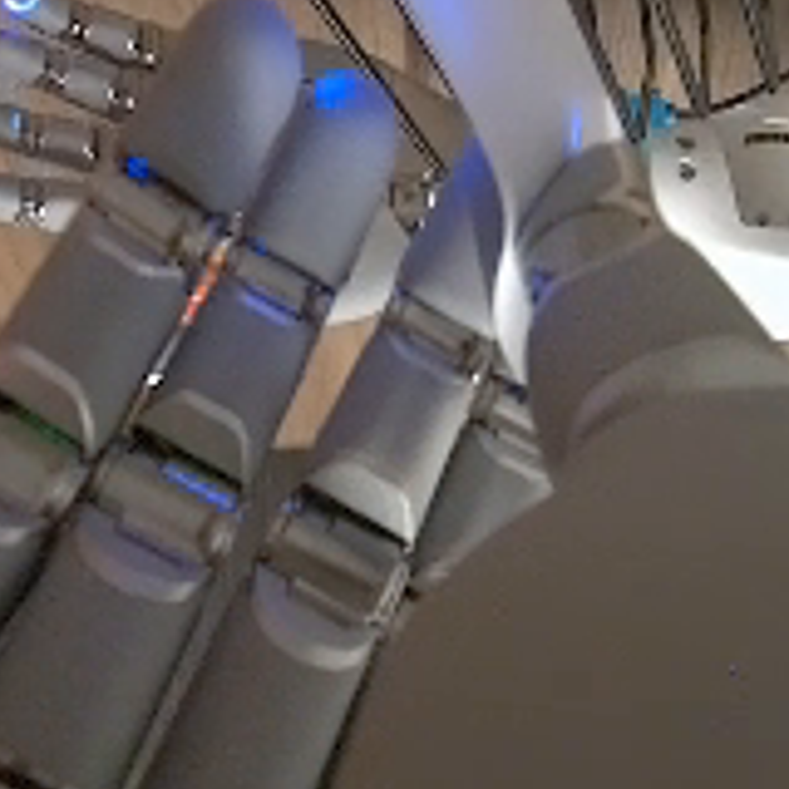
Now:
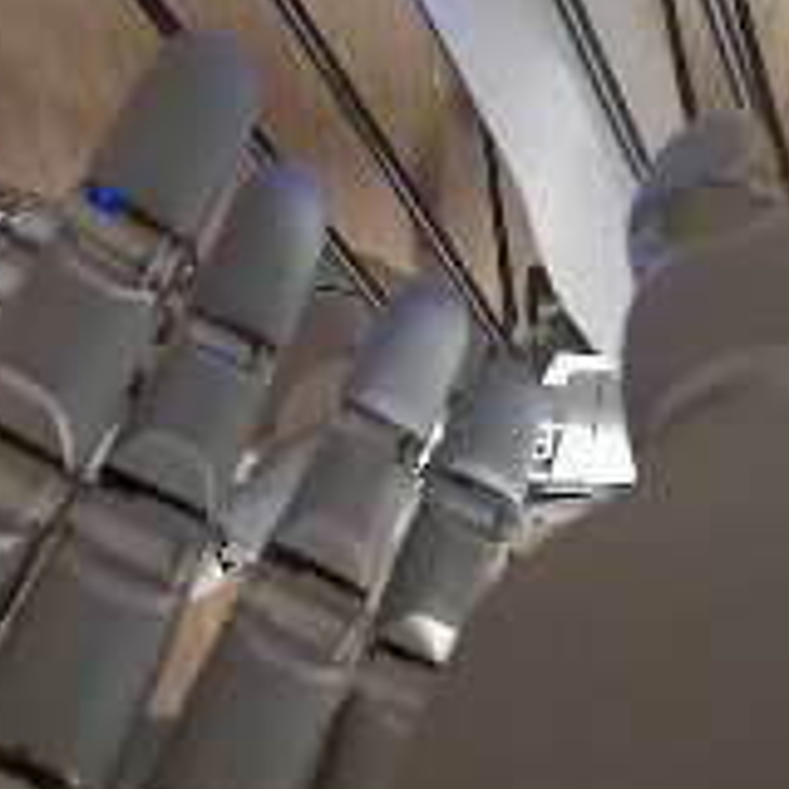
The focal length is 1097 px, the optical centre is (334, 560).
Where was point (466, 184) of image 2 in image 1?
out of view
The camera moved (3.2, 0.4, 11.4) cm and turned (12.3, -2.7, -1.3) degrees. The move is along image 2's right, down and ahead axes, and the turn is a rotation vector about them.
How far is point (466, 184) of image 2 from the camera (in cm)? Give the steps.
Match in image 1: out of view, so can't triangulate
Depth ≈ 42.3 cm
